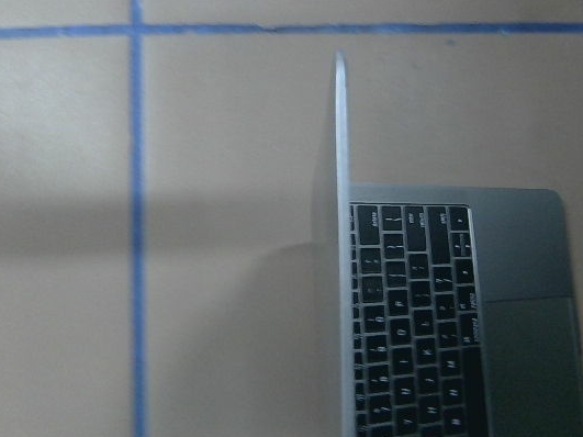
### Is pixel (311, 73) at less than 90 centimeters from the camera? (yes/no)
yes

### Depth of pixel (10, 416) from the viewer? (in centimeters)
37.8 centimeters

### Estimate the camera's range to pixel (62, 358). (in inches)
15.1 inches

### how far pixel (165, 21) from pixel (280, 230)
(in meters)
0.200 meters

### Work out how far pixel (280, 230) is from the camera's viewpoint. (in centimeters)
40.2 centimeters

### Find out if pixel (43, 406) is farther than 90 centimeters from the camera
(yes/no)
no

